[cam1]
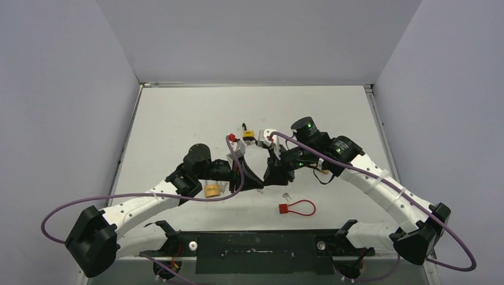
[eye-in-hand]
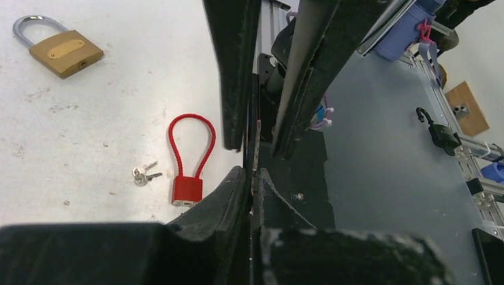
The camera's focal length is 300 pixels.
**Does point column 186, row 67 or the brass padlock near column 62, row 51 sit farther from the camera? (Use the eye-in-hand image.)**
point column 186, row 67

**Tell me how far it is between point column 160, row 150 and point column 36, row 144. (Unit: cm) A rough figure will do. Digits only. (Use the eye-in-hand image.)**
13

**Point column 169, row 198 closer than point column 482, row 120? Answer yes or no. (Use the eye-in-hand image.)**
Yes

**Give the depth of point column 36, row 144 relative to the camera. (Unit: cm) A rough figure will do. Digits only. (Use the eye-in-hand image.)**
33

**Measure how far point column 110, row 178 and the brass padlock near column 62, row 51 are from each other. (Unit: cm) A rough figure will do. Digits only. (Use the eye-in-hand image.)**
18

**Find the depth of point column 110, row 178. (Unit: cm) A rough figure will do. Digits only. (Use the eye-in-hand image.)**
34

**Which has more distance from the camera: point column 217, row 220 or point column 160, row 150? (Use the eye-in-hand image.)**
point column 160, row 150

